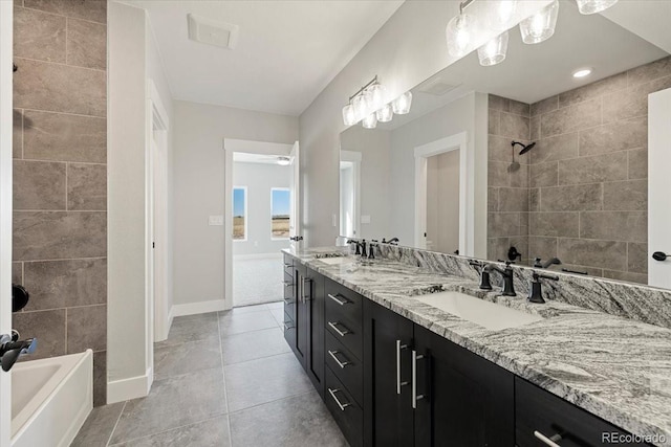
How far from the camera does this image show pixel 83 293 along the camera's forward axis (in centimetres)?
188

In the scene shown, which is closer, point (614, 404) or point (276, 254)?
point (614, 404)

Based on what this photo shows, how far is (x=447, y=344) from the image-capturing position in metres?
0.87

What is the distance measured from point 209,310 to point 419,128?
3305mm

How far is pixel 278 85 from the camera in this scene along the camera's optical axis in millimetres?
3275

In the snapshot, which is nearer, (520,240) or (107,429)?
(520,240)

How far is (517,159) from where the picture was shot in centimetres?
132

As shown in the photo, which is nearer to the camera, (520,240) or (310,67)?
(520,240)

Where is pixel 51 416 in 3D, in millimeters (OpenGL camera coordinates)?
(-1321, -898, -1391)

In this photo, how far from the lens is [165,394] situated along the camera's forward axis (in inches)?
79.0

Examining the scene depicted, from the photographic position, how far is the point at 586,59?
1.08 m

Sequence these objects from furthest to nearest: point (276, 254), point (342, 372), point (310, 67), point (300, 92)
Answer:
point (276, 254) → point (300, 92) → point (310, 67) → point (342, 372)

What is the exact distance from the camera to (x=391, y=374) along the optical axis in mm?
1142

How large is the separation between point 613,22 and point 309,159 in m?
3.06

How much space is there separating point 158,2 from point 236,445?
9.05 feet

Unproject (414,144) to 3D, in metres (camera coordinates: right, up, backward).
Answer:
(0.52, 0.52, -1.96)

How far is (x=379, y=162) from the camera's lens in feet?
7.69

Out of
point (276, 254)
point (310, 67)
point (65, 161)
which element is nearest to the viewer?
point (65, 161)

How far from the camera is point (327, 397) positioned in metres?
1.75

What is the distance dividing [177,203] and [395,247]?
281cm

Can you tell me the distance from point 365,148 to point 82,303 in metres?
2.25

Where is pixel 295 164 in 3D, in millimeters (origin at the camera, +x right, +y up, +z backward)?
(-463, 673, -3422)

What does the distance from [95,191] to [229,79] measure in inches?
72.6
